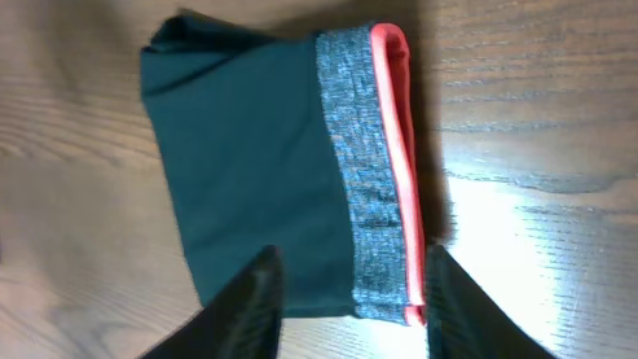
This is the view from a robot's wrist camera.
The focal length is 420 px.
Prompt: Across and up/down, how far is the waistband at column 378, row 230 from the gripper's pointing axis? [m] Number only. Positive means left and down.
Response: (-0.014, 0.091)

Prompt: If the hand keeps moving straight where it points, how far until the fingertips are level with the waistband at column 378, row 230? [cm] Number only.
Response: 13.1

